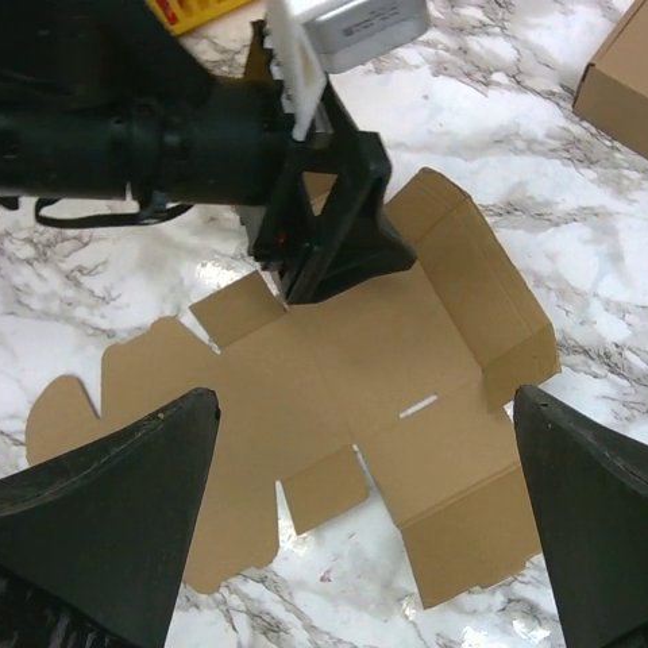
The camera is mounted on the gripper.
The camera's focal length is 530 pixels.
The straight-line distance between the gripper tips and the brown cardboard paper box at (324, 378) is 0.232 metres.
